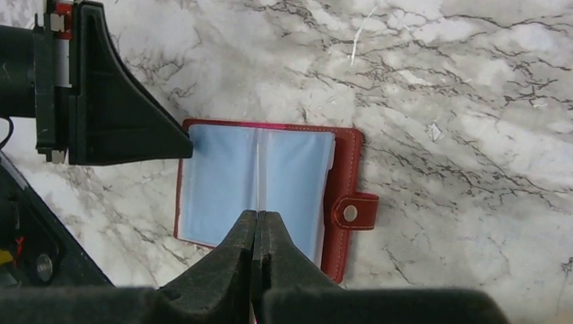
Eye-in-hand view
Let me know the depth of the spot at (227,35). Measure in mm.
325 millimeters
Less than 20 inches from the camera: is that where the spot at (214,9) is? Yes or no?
yes
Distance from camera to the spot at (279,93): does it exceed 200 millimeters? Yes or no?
yes
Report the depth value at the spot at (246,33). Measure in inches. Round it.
12 inches
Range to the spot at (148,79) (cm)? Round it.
37 centimeters
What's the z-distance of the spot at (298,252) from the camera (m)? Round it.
0.10 meters
